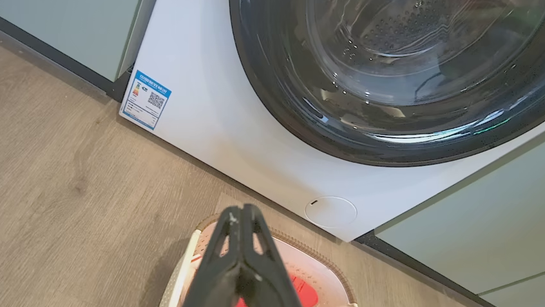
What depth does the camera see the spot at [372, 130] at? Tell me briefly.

I'd estimate 516 millimeters.

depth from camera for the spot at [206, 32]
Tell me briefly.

The depth is 477 millimeters.

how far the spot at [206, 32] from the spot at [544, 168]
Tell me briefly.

Around 624 millimeters, point to point.

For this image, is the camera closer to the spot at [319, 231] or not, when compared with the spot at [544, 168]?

no

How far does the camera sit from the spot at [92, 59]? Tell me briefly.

The depth is 550 millimeters.

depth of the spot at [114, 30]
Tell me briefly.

I'd estimate 507 millimeters.

